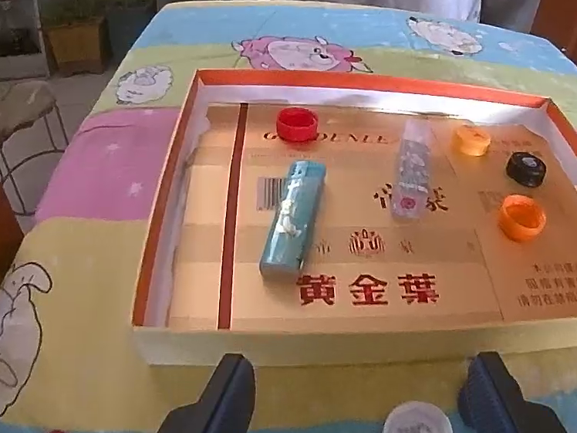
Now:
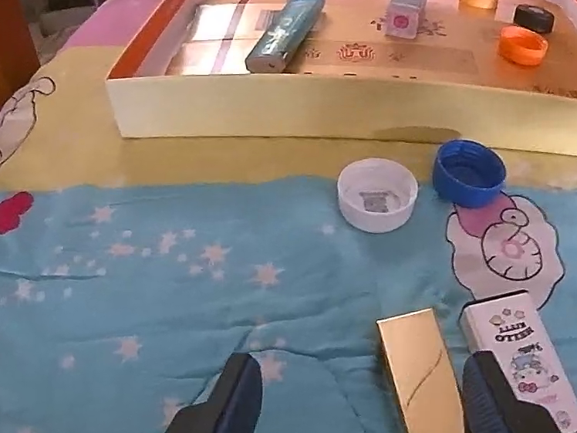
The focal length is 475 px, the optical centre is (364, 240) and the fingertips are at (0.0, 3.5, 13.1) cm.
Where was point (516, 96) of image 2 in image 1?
[532, 326]
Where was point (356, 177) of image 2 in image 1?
[394, 420]
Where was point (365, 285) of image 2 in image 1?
out of view
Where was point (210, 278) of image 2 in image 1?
out of view
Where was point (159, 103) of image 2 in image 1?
[190, 349]
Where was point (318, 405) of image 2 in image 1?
out of view
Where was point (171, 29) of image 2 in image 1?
[168, 213]
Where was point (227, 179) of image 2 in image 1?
[274, 425]
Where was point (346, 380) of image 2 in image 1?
out of view
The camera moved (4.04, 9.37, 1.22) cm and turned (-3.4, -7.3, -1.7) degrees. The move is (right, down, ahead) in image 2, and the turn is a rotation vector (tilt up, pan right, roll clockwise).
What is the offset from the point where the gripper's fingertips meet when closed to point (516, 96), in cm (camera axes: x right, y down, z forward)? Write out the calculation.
Match in image 1: (532, 326)
Lens distortion: too large to triangulate
Depth ≈ 19.3 cm
Right of the camera ≈ 6.6 cm
Down from the camera ≈ -6.3 cm
Offset = (right, down, depth) - fingertips = (6.6, -6.3, 19.3) - (0.0, 3.5, 13.1) = (6.6, -9.8, 6.2) cm
Would closing now pinch that exact spot? no
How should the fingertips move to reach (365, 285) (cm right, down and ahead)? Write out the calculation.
Match in image 1: out of view, so can't triangulate
Depth ≈ 16.3 cm
Right of the camera = (x - centre x) × depth / focal length = (365 - 364) × 16.3 / 475 = 0.0 cm
Down from the camera = (y - centre y) × depth / focal length = (285 - 240) × 16.3 / 475 = 1.5 cm
Offset = (right, down, depth) - fingertips = (0.0, 1.5, 16.3) - (0.0, 3.5, 13.1) = (0.0, -2.0, 3.2) cm
Would closing now pinch that exact spot? no
